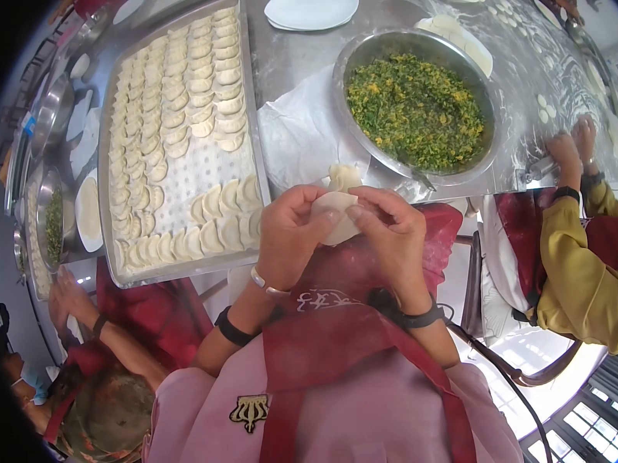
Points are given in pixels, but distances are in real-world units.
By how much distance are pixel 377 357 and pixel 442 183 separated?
9.50 inches

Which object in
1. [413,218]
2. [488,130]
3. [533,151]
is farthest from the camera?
[533,151]

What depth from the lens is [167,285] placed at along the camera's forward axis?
0.562 meters

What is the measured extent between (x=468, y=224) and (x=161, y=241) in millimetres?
1111

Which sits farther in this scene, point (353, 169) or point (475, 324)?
point (475, 324)

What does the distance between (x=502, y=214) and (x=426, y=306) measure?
0.390 m

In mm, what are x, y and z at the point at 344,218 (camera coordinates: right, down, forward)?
(42, -15, 280)

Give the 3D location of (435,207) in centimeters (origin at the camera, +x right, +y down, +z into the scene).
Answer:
(27.0, -5.2, 46.0)

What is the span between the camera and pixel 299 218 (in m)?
0.289

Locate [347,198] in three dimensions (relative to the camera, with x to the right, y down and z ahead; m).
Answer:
(0.043, -0.037, 0.264)

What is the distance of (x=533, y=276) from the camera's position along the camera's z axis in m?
0.357

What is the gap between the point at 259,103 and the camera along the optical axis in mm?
373

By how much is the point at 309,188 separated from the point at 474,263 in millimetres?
579

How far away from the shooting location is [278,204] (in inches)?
9.96

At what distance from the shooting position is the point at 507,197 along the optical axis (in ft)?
1.421

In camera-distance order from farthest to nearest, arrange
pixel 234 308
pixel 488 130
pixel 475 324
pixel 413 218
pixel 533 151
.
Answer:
pixel 475 324, pixel 533 151, pixel 488 130, pixel 234 308, pixel 413 218

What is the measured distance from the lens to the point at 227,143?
0.356m

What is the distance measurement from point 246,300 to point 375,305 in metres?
0.178

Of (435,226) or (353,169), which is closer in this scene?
(353,169)

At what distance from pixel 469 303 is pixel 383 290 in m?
0.478

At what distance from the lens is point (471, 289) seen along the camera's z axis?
1.884 ft

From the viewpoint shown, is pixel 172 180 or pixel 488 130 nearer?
pixel 488 130

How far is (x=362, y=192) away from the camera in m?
0.259
